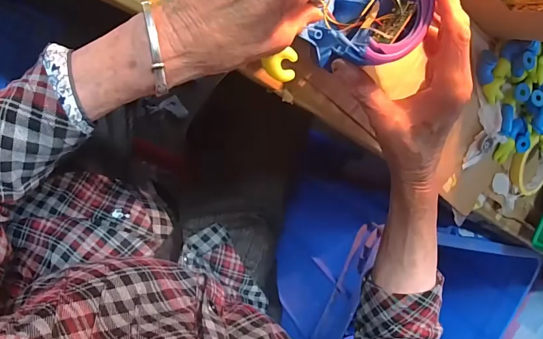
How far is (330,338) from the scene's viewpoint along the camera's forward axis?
540mm

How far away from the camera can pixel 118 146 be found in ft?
1.647

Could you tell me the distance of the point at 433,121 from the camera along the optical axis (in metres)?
0.275

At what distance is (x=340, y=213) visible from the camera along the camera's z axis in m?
0.656

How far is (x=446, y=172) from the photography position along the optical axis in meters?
0.451

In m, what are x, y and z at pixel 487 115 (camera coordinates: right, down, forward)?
(0.270, -0.063, 0.445)

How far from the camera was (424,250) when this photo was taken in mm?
341

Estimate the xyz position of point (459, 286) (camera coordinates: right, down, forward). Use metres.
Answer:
(0.431, 0.279, 0.826)

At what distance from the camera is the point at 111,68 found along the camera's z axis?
0.225 meters

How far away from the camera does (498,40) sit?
0.431 meters

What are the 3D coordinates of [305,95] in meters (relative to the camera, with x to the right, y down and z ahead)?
(0.031, -0.067, 0.358)

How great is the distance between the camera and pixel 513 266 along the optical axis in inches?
30.41

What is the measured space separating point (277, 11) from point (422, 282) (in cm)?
27.7

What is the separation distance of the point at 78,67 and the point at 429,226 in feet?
1.014
